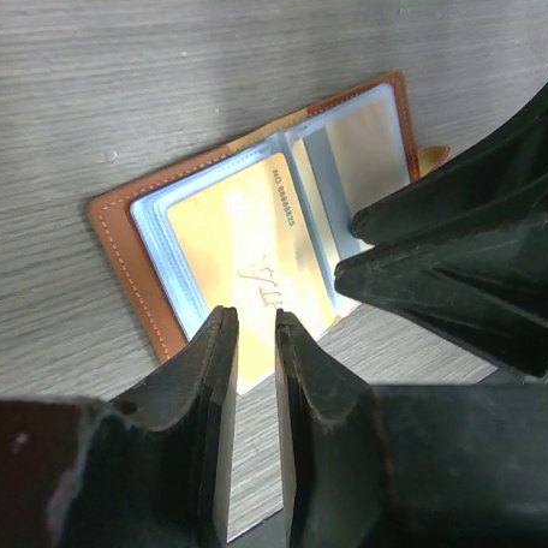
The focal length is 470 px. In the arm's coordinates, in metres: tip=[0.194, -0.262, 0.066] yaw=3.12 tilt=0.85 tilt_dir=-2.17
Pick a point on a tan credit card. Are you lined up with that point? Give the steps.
Tan credit card: at (242, 228)
Where the gripper would land, going straight down: (197, 290)
Offset right in the image ≈ 0.020 m
Offset up in the image ≈ 0.022 m
Image right, in the arm's axes = (cos(yaw), sin(yaw)) = (cos(3.12), sin(3.12)) = (-1.000, 0.022)
Image up, in the arm's axes = (-sin(yaw), cos(yaw)) = (-0.022, -1.000)
Move = offset right × image right + offset up × image up = 0.020 × (-1.000, 0.022) + 0.022 × (-0.022, -1.000) = (-0.020, -0.022) m
New position = tip + move = (0.194, -0.262) + (-0.020, -0.022) = (0.174, -0.284) m
Length of the move = √((-0.020)² + (-0.022)²) = 0.030 m
Lined up (within 0.02 m)? 0.030 ≥ 0.02, so no
